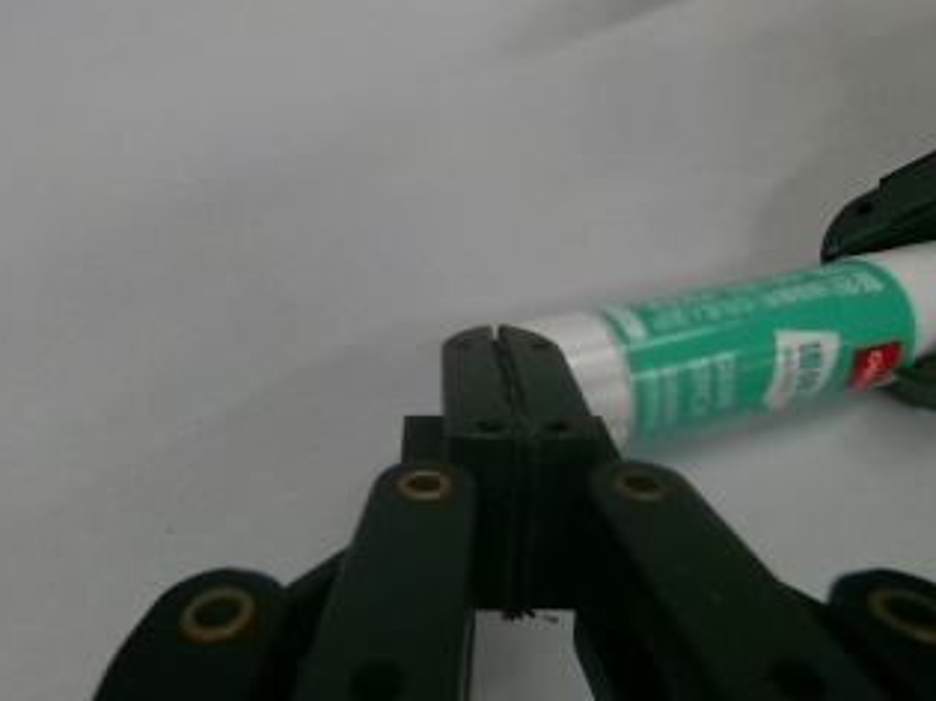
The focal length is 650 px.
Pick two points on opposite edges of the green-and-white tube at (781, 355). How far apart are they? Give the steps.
Actual size ≈ 2.2 cm
Opposite edges: (766, 281), (791, 403)
Apparent size = sqrt((791 - 766)^2 + (403 - 281)^2) = 125 px
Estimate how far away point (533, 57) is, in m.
0.173
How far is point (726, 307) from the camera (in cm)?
11.2
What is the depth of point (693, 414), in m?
0.095
